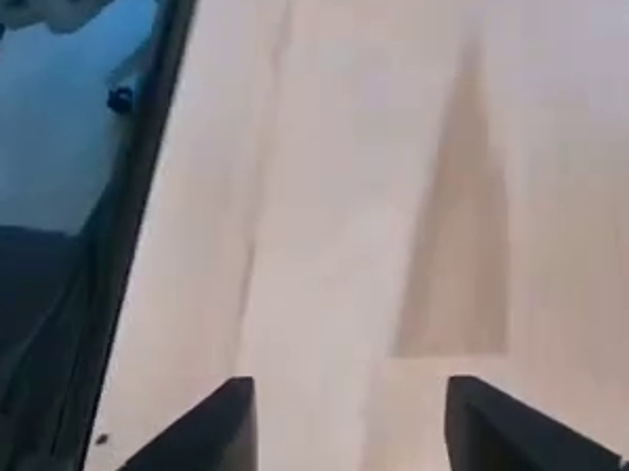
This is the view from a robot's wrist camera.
(1) In terms of depth, which comes first from the camera: the point at (606, 112) or the point at (457, 404)?
Solution: The point at (457, 404).
(2) distance the point at (611, 13) and the point at (457, 404)
Give it in millimeters. No need to be exact.
Solution: About 167 millimetres.
(3) Pick the farther one: the point at (373, 173) or the point at (26, 200).
Solution: The point at (26, 200) lies farther out.
(4) Tell me the distance from the viewpoint to the point at (369, 352). Give it in millimeters. No need to be exact.
Solution: Around 194 millimetres.
(5) Estimate the distance between the camera and the point at (188, 369). Give it in millimeters. No need to be exact.
Solution: Roughly 217 millimetres from the viewpoint.
